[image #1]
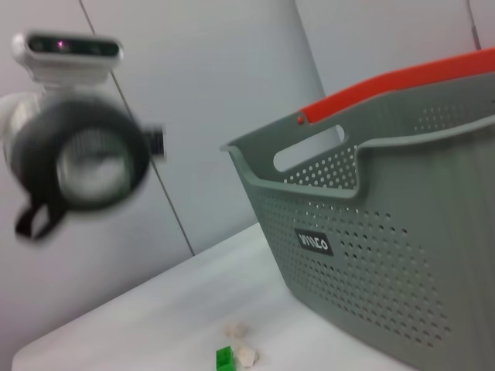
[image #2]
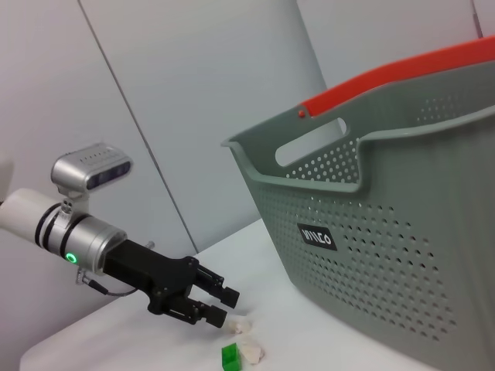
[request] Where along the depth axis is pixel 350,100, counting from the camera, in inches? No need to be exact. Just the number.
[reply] 24
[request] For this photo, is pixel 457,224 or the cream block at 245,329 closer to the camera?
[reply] pixel 457,224
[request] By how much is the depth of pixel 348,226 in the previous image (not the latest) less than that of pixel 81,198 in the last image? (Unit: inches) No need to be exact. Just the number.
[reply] 6
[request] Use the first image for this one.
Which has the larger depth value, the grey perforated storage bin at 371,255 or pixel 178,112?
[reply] pixel 178,112
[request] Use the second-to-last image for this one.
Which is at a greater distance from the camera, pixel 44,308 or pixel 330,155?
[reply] pixel 44,308
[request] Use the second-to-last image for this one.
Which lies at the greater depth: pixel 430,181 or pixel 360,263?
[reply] pixel 360,263
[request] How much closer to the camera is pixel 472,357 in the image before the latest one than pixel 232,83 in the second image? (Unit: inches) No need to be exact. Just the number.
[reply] 21
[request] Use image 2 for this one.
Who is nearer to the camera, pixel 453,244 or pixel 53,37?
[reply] pixel 453,244
